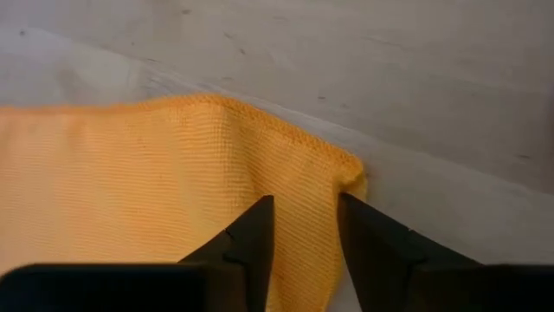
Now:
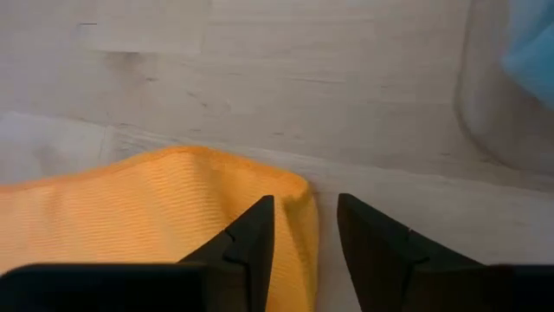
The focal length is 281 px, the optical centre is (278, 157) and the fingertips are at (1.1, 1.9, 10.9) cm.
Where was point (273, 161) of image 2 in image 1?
[312, 129]
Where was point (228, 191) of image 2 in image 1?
[256, 153]
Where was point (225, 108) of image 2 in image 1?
[266, 59]
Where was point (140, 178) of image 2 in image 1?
[162, 123]
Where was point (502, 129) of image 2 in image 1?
out of view
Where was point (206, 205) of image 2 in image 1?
[231, 166]
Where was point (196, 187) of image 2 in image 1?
[223, 144]
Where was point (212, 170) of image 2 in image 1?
[242, 127]
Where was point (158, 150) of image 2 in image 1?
[185, 95]
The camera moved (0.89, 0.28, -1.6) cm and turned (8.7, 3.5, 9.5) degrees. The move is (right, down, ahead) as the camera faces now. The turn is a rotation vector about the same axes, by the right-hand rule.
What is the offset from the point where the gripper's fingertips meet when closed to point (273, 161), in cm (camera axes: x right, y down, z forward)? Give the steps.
In image 1: (312, 129)
Lens distortion: small
Without the rotation = (312, 129) rotated by (-8.7, -3.5, -9.5) degrees = (293, 168)
Disparity in x = 293 − 273 = 20 px
Pixels from centre = 293 − 278 = 15 px
Depth = (focal length × move right − pixels from centre × move ahead) ÷ disparity = (281 × 0.89 − 15 × (-1.6)) ÷ 20 = (250.09 − (-24)) ÷ 20 = 274.09 ÷ 20 = 13.7 cm
Right of the camera = (x − centre x) × depth ÷ focal length = (273 − 278) × 13.7 ÷ 281 = -0.2 cm
Down from the camera = (y − centre y) × depth ÷ focal length = (161 − 157) × 13.7 ÷ 281 = 0.2 cm
Offset = (right, down, depth) − fingertips = (-0.2, 0.2, 13.7) − (1.1, 1.9, 10.9) = (-1.3, -1.7, 2.8) cm
Between the fingers? no
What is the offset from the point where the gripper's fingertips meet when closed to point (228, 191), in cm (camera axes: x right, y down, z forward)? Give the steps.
In image 1: (256, 153)
Lens distortion: small
Without the rotation = (256, 153) rotated by (-8.7, -3.5, -9.5) degrees = (242, 201)
Disparity in x = 242 − 228 = 14 px
Pixels from centre = 242 − 278 = -36 px
Depth = (focal length × move right − pixels from centre × move ahead) ÷ disparity = (281 × 0.89 − (-36) × (-1.6)) ÷ 14 = (250.09 − 57.6) ÷ 14 = 192.49 ÷ 14 = 13.7 cm
Right of the camera = (x − centre x) × depth ÷ focal length = (228 − 278) × 13.7 ÷ 281 = -2.4 cm
Down from the camera = (y − centre y) × depth ÷ focal length = (191 − 157) × 13.7 ÷ 281 = 1.7 cm
Offset = (right, down, depth) − fingertips = (-2.4, 1.7, 13.7) − (1.1, 1.9, 10.9) = (-3.5, -0.2, 2.8) cm
Between the fingers? no
